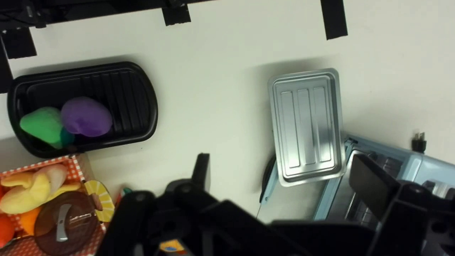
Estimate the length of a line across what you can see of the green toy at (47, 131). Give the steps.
Physical span ≈ 7.4 cm
Endpoints: (35, 110), (57, 148)
Span in the image = √((57 − 35)² + (148 − 110)²) = 44 px
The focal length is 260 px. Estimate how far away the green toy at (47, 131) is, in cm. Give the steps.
Distance from the camera = focal length × physical span ÷ span in the image = 260 × 7.4 ÷ 44 = 43.7 cm
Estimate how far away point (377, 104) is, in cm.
60.0
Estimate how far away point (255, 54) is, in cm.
54.0
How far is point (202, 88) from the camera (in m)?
0.535
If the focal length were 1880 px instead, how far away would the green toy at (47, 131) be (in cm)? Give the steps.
Distance from the camera = focal length × physical span ÷ span in the image = 1880 × 7.4 ÷ 44 = 316.2 cm
